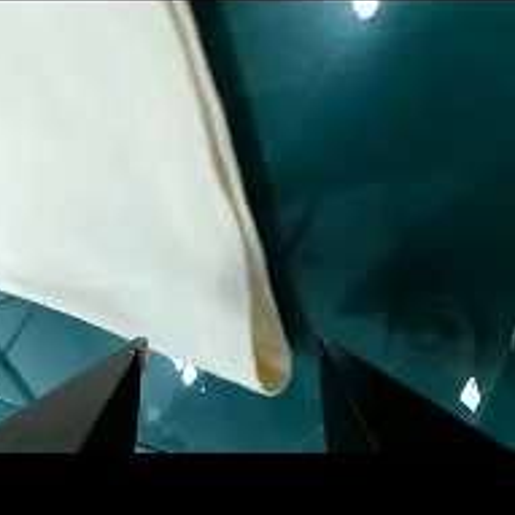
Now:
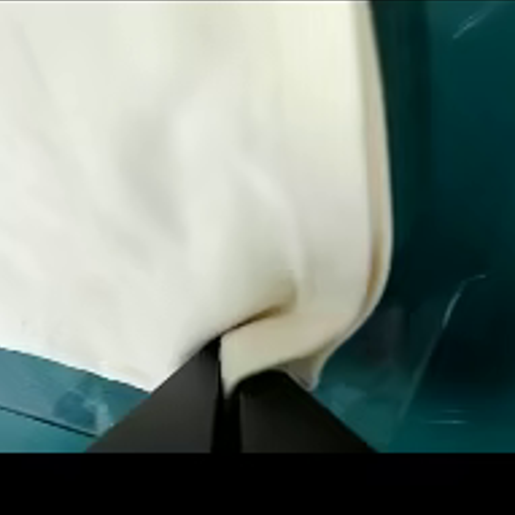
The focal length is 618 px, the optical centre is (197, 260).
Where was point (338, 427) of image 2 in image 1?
on the gripper
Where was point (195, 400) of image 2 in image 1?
on the gripper
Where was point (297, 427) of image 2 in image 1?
on the gripper
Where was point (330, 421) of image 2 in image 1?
on the gripper
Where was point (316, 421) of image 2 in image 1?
on the gripper
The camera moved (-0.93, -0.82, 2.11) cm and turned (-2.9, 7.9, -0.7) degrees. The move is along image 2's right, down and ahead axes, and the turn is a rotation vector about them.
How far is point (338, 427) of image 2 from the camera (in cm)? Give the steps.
Match in image 1: it moves with the camera, so can't triangulate
Estimated depth ≈ 11.2 cm
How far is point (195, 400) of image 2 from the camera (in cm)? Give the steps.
Match in image 1: it moves with the camera, so can't triangulate
Estimated depth ≈ 12.5 cm
